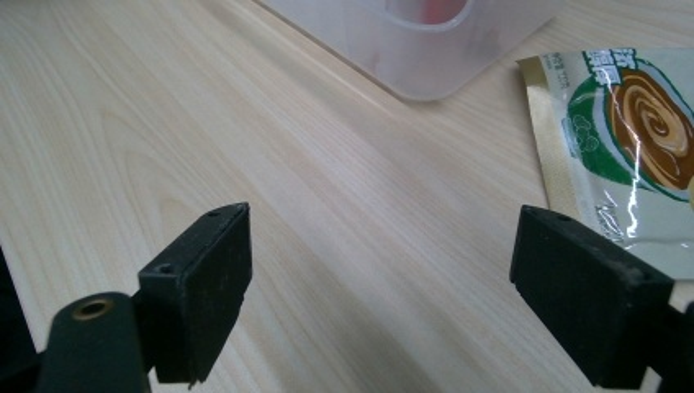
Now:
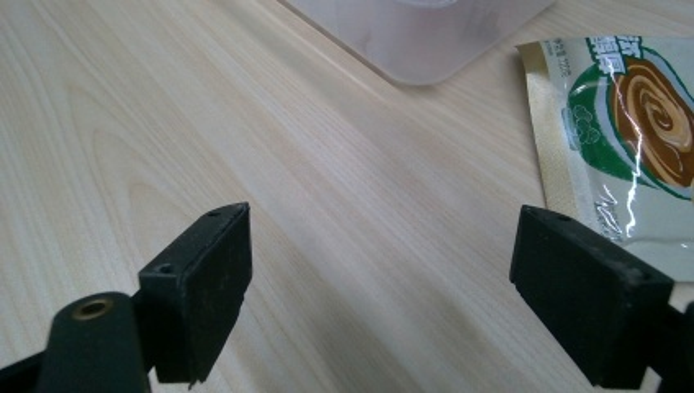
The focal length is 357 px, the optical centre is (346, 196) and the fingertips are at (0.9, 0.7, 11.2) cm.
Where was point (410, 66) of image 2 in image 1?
[416, 84]
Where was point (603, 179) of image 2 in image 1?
[603, 184]
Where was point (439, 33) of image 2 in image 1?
[442, 53]
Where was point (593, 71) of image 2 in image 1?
[590, 82]
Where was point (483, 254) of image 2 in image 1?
[491, 258]
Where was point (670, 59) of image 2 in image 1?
[664, 69]
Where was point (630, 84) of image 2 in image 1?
[626, 94]
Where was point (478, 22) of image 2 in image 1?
[480, 39]
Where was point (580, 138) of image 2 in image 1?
[580, 146]
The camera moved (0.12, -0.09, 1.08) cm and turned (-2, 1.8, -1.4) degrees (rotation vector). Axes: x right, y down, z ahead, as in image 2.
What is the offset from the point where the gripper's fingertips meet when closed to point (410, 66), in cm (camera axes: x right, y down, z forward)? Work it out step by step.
Same point in image 1: (416, 84)
Lens distortion: small
Corrected for the turn = (416, 84) rotated by (2, -1.8, 1.4) degrees = (408, 72)
Parallax in y = 72 - 66 = 6 px, too small to triangulate
Depth ~ 16.1 cm
Right of the camera = (x - centre x) * depth / focal length = (410 - 346) * 16.1 / 357 = 2.9 cm
Down from the camera = (y - centre y) * depth / focal length = (66 - 196) * 16.1 / 357 = -5.9 cm
From the fingertips = (right, down, depth) - fingertips = (2.9, -5.9, 16.1) - (0.9, 0.7, 11.2) = (2.0, -6.6, 4.9) cm
Is that point where the fingertips would close? no
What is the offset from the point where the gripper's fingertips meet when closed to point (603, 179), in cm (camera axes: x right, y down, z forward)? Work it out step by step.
Same point in image 1: (603, 184)
Lens distortion: small
Corrected for the turn = (603, 184) rotated by (2, -1.8, 1.4) degrees = (587, 178)
Parallax in x = 587 - 603 = -16 px
Pixels from centre = 587 - 346 = 241 px
Depth = (focal length * move right - pixels from centre * move ahead) / parallax = (357 * 0.12 - 241 * 1.08) / (-16) = (42.84 - 260.28) / (-16) = -217.44 / (-16) = 13.6 cm
Right of the camera = (x - centre x) * depth / focal length = (603 - 346) * 13.6 / 357 = 9.8 cm
Down from the camera = (y - centre y) * depth / focal length = (179 - 196) * 13.6 / 357 = -0.6 cm
From the fingertips = (right, down, depth) - fingertips = (9.8, -0.6, 13.6) - (0.9, 0.7, 11.2) = (8.9, -1.3, 2.4) cm
Is that point where the fingertips would close? no
